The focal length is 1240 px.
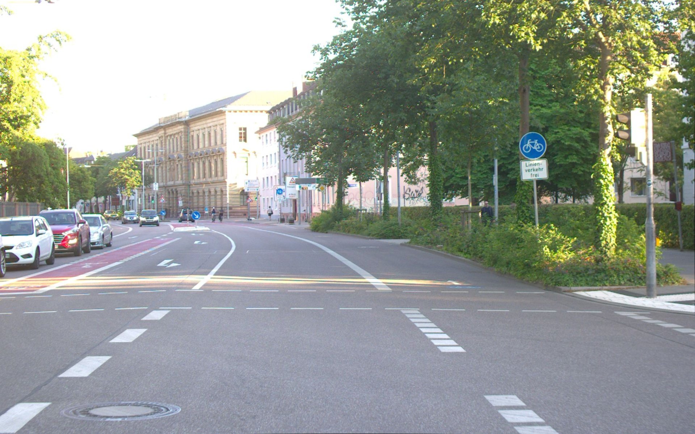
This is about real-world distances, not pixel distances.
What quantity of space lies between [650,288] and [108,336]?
11220 millimetres

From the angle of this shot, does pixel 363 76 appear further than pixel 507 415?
Yes

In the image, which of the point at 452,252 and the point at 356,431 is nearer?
the point at 356,431

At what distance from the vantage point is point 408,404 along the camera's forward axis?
30.8ft

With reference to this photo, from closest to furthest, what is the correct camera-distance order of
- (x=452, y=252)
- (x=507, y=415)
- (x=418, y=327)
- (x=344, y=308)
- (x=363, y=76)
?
(x=507, y=415), (x=418, y=327), (x=344, y=308), (x=452, y=252), (x=363, y=76)

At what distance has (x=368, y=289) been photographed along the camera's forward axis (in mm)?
22863

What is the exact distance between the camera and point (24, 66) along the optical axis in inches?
2687

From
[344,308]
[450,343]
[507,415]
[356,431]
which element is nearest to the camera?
[356,431]

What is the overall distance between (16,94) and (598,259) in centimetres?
5384

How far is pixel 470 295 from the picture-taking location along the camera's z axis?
70.7 ft

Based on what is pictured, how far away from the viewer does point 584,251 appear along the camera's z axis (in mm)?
26734

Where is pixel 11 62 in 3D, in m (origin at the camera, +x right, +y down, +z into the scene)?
(-18.36, -8.19, 68.17)

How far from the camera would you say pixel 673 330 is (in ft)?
50.7

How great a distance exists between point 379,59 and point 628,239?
63.1 feet

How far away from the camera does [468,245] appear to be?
36696 mm

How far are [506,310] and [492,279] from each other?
856 cm

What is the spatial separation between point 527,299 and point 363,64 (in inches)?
1019

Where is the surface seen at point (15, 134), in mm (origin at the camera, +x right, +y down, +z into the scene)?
(-19638, -4611, 73734)

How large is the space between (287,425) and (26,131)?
6685 centimetres

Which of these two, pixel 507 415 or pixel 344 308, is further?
pixel 344 308

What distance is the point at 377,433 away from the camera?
27.4ft

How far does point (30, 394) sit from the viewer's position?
9853 millimetres

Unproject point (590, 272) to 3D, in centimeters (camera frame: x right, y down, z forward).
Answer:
(445, 107, 2250)
